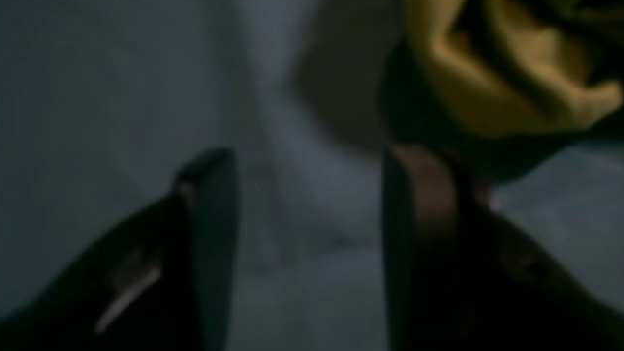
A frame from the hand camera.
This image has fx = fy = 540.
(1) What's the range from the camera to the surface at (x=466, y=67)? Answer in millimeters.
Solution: Approx. 201 millimetres
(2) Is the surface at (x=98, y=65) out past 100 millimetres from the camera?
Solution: Yes
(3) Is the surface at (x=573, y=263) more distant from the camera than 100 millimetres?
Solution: Yes
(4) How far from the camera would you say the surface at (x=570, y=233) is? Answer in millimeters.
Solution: Approx. 197 millimetres
